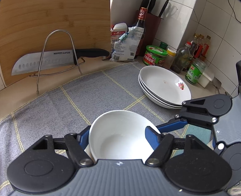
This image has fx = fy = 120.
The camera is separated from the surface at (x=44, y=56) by 8.6 inches.
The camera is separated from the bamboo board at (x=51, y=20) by 7.8 inches.
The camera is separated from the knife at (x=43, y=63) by 8.9 inches.
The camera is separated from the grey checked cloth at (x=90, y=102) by 10.7 inches.
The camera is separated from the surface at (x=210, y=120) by 4.3 inches.
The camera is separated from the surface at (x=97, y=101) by 10.9 inches.
